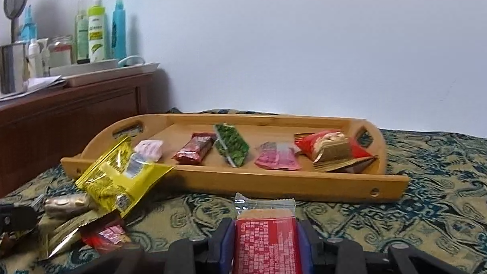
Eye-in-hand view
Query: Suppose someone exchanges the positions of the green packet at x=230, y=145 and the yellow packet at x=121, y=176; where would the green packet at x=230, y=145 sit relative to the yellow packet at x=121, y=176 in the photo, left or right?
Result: left
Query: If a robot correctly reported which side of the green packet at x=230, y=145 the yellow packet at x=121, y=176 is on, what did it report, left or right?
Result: left
